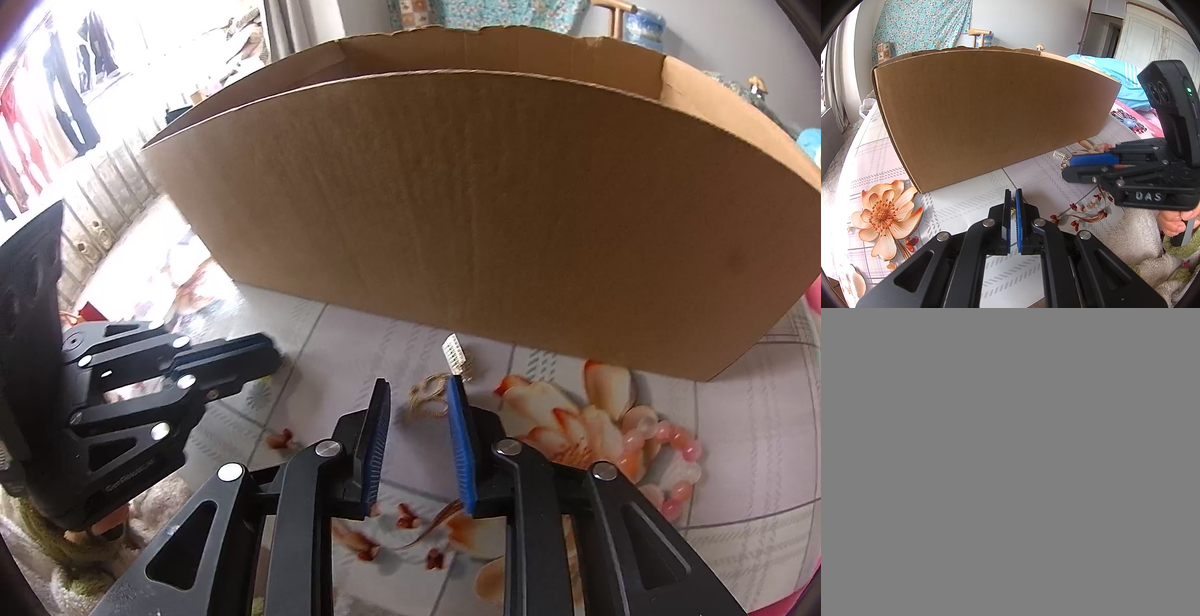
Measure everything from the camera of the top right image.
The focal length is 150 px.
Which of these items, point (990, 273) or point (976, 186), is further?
point (976, 186)

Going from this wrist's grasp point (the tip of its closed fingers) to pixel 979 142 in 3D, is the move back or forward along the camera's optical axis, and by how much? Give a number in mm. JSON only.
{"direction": "back", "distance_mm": 21}

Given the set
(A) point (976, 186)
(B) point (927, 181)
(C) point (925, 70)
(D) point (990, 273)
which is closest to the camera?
(C) point (925, 70)

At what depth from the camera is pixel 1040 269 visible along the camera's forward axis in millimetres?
86

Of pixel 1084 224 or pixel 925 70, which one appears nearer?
pixel 925 70

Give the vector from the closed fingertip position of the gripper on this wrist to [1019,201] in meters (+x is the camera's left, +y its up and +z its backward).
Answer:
(-0.007, 0.006, 0.032)

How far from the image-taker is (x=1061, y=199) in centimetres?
13.4

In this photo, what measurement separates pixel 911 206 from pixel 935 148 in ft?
0.208

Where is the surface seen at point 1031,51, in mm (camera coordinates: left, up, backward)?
(-48, 250, -269)

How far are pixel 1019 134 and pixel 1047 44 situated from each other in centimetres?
249.9

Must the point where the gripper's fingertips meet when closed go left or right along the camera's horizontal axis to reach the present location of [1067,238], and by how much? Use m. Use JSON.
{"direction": "right", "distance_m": 0.033}

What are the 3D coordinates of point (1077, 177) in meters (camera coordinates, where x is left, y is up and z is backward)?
(-0.064, -0.016, -0.128)

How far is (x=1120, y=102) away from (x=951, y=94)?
64.4 cm

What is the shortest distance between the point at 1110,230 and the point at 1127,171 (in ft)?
0.224

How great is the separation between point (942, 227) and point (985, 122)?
3.46 inches

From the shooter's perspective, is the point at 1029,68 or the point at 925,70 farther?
the point at 1029,68

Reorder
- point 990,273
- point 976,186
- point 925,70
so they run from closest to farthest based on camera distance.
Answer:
point 925,70 < point 990,273 < point 976,186

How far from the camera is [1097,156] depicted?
0.458ft

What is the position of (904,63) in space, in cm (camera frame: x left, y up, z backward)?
(5.1, 4.6, -4.4)

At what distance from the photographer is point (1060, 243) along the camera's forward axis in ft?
0.197

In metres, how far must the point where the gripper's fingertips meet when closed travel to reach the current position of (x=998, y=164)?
0.035

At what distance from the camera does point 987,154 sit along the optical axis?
0.409 ft

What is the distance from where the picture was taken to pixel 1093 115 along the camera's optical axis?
0.569 ft

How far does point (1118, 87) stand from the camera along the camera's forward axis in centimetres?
15.7

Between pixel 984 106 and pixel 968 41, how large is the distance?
6.768 ft

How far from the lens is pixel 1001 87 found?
8.3 cm

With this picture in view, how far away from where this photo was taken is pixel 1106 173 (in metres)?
0.101
